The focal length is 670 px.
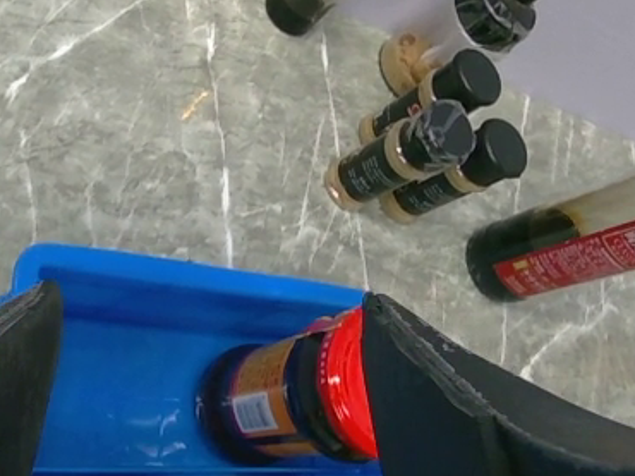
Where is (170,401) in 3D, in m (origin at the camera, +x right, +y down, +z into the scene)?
(-0.082, 0.091, 0.370)

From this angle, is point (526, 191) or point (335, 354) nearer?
point (335, 354)

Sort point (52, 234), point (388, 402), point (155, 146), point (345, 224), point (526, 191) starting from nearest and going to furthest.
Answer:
point (388, 402) → point (52, 234) → point (155, 146) → point (345, 224) → point (526, 191)

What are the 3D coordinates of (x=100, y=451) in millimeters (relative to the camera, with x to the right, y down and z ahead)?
(-113, 111, 340)

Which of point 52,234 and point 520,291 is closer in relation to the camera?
point 52,234

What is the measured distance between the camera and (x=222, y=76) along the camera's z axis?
46.2 cm

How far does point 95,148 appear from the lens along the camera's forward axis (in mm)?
391

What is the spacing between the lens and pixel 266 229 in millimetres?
447

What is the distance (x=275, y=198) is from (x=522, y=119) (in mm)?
302

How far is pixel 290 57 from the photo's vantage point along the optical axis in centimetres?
50.4

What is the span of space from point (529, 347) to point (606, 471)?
0.53 meters

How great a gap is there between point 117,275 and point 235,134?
0.19 m

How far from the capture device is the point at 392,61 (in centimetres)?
55.1

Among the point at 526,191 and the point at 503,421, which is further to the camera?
the point at 526,191

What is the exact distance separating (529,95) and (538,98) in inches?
0.52

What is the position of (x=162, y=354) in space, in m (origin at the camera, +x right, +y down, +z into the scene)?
(-0.088, 0.066, 0.374)

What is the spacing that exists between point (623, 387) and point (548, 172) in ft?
0.65

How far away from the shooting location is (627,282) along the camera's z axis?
667 mm

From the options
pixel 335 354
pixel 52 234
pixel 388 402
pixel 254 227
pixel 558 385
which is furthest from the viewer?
pixel 558 385

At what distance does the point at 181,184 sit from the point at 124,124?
2.02 inches

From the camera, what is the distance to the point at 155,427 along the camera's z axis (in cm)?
36.1

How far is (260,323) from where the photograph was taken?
0.38 metres

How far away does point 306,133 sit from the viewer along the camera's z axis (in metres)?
0.49
